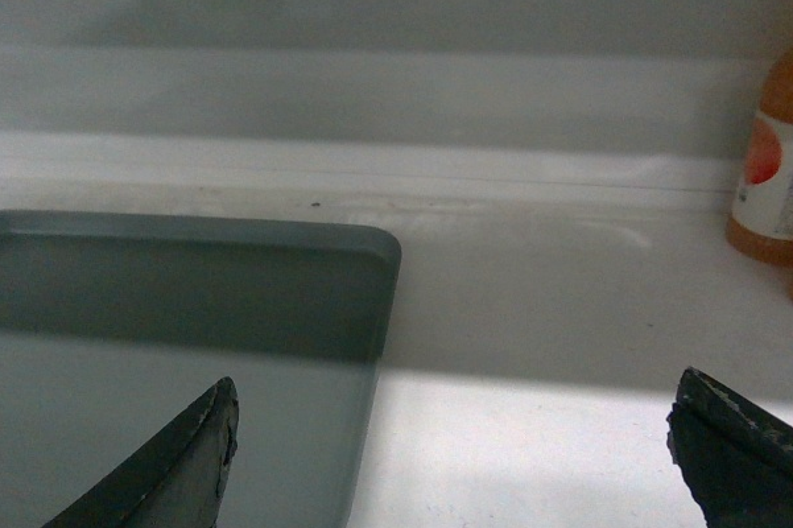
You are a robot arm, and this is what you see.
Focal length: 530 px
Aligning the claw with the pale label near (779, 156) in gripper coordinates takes 23 cm right and 4 cm down.
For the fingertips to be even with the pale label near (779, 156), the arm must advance 26 cm.
